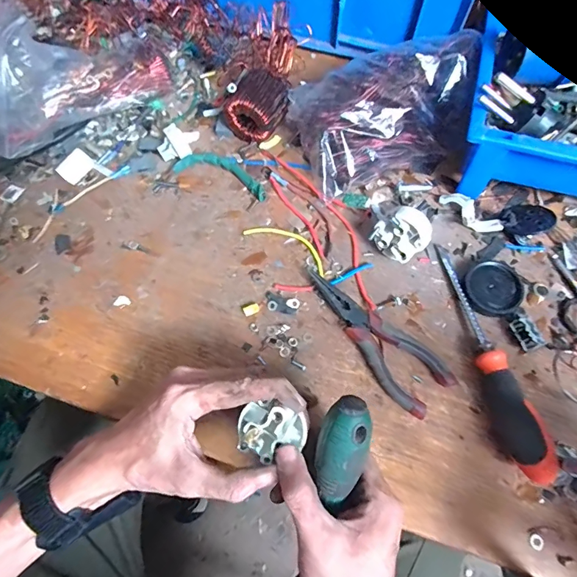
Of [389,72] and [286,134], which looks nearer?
[389,72]

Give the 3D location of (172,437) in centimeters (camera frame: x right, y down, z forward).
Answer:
(-7.9, 10.1, 27.0)

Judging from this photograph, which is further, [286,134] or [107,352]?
[286,134]

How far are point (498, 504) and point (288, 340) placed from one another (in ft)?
0.70

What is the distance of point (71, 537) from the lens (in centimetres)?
29.4

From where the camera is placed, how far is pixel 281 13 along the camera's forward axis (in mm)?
440

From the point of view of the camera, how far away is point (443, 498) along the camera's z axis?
0.32 metres

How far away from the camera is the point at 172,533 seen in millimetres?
887

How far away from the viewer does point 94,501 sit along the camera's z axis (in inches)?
11.59

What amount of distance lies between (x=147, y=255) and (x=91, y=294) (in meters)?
0.07

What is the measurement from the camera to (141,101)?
456 mm

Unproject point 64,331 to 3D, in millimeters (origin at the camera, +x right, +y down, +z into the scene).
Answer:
(-209, 40, 374)

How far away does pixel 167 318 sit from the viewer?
1.243 ft

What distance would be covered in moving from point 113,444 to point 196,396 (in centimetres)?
8.0

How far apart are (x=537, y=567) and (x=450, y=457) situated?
92 millimetres

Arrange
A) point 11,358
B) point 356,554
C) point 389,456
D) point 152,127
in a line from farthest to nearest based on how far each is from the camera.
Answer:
1. point 152,127
2. point 11,358
3. point 389,456
4. point 356,554

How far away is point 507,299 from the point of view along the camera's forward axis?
1.213ft

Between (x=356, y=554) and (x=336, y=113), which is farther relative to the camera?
(x=336, y=113)

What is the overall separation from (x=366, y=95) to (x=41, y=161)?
36.4 cm

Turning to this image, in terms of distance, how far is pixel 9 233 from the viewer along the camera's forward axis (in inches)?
16.32

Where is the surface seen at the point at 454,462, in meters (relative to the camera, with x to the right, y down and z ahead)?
(0.136, 0.142, 0.327)

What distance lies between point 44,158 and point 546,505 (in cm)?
59.2

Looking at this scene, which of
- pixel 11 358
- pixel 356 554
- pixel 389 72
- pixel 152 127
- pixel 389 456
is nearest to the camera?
pixel 356 554
